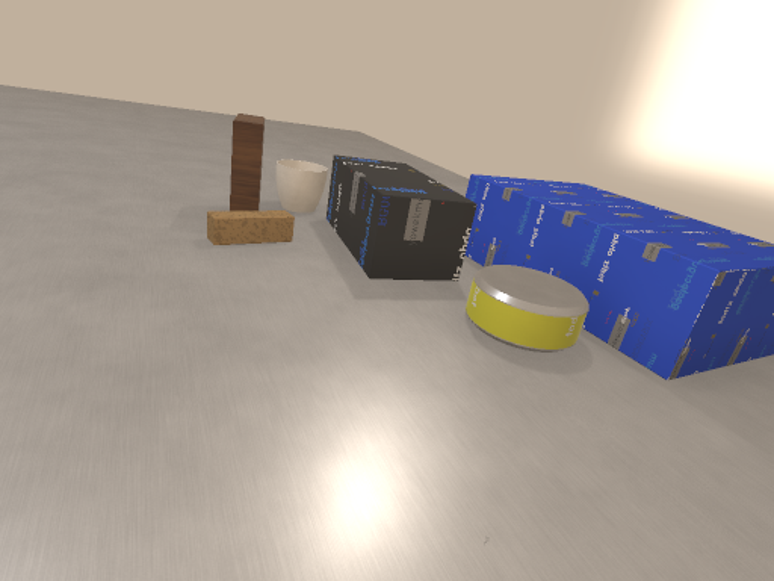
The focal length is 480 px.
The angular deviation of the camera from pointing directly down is 67°.
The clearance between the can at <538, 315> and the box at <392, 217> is 0.04 m.
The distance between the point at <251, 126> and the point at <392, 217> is 0.17 m.
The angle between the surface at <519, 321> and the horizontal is 90°.
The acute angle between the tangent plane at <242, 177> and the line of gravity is 0°.
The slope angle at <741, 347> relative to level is 90°.
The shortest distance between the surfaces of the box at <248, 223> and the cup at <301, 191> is 0.08 m.
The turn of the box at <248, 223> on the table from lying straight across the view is 35°.
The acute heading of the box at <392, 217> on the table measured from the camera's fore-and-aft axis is 23°.
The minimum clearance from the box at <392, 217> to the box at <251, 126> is 0.07 m.
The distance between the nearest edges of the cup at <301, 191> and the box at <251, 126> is 0.02 m.
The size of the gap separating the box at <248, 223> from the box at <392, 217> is 0.05 m.
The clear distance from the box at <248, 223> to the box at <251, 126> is 0.03 m.
